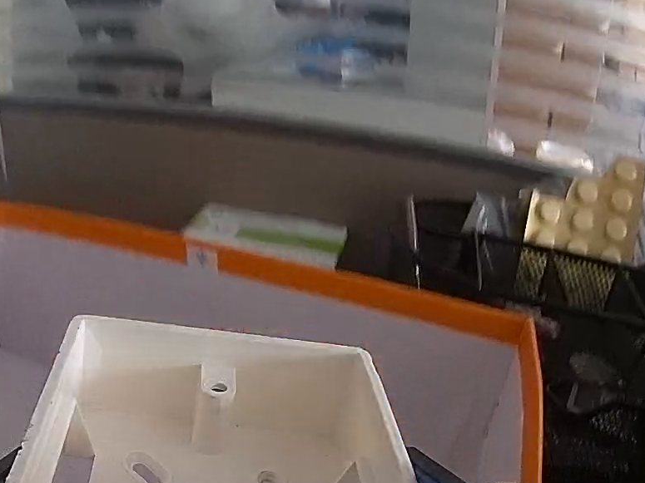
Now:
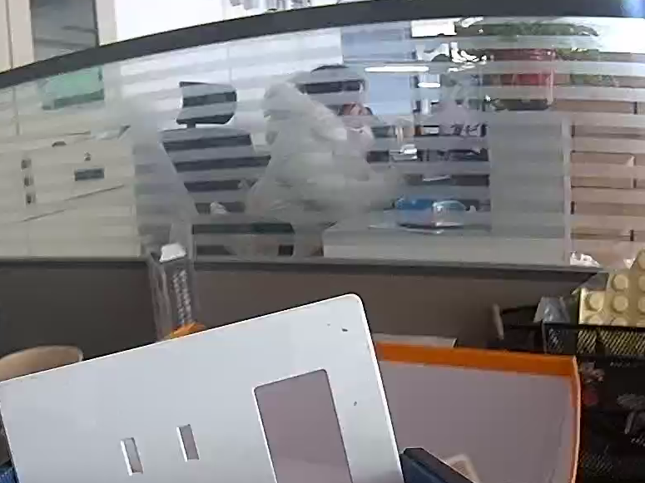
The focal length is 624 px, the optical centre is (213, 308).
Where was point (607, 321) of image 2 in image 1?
[562, 242]
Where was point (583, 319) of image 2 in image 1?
[530, 235]
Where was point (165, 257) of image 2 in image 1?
out of view
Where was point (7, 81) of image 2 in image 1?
out of view
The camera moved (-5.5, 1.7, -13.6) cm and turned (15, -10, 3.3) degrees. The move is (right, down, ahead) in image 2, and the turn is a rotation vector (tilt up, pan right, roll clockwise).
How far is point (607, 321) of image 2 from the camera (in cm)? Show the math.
In image 1: (562, 242)
Lens distortion: too large to triangulate
Depth by eye ≈ 40.9 cm
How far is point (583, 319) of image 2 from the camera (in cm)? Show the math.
In image 1: (530, 235)
Lens distortion: too large to triangulate
Depth by eye ≈ 41.7 cm
